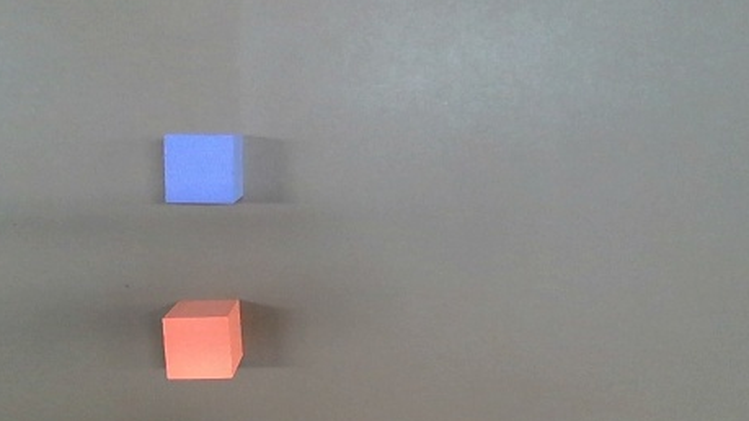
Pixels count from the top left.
Query: From this photo, how wide is the blue block at (203, 162)? Answer in a sentence.
Result: The true width of the blue block at (203, 162) is 6.6cm.
Query: What's the z-distance of the blue block at (203, 162) from the camera? Answer in a sentence.
Result: Along the camera's viewing axis, the blue block at (203, 162) is 54.7cm out.
Query: In three-dimensional space, how far apart are the orange block at (203, 328) and the blue block at (203, 162)? Reply in plain English.
Result: Straight-line distance, the orange block at (203, 328) to the blue block at (203, 162): 15.3cm.
